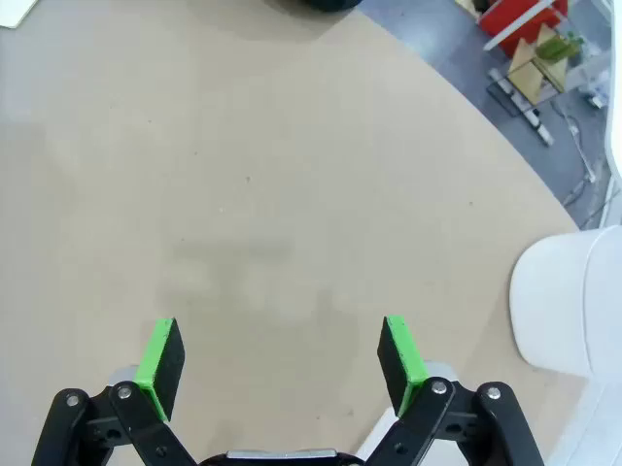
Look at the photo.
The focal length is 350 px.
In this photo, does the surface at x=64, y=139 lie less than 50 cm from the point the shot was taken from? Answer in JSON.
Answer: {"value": true}
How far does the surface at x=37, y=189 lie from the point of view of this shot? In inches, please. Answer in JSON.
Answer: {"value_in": 8.3}
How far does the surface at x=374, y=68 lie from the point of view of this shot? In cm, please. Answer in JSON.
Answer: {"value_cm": 28.7}
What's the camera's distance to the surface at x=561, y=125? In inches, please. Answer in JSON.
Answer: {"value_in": 63.9}
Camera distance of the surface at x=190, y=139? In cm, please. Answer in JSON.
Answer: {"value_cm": 24.3}
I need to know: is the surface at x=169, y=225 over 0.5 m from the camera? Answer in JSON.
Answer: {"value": false}
